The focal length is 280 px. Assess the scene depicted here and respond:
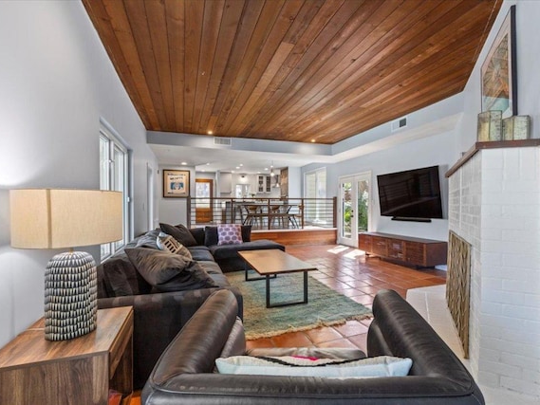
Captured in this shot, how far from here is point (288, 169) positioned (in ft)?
34.8

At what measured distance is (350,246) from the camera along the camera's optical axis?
738cm

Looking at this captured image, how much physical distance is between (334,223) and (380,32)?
628 cm

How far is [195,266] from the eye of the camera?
2154 millimetres

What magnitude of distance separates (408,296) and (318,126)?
3.58 metres

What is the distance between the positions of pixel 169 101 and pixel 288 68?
197cm

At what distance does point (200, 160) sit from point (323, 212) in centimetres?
415

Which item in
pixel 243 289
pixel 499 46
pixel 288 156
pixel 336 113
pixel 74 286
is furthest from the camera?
pixel 288 156

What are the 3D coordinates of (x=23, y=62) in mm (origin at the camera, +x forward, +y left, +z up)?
(1384, 1166, 667)

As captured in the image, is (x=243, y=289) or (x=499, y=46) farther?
(x=243, y=289)

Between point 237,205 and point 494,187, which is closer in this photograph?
point 494,187

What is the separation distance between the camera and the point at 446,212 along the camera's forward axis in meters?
4.53

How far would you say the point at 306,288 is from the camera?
3304mm

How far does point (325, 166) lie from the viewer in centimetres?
894

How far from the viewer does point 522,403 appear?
1525 mm

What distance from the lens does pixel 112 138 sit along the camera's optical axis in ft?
10.4

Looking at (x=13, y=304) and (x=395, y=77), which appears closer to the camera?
(x=13, y=304)

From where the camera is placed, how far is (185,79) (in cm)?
343

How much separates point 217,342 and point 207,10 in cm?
233

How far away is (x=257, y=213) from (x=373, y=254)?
142 inches

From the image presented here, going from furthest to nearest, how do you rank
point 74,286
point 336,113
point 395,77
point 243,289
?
point 336,113
point 243,289
point 395,77
point 74,286

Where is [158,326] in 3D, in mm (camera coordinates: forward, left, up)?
(1858, 717, -809)

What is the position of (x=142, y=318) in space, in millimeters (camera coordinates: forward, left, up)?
(1819, 803, -735)
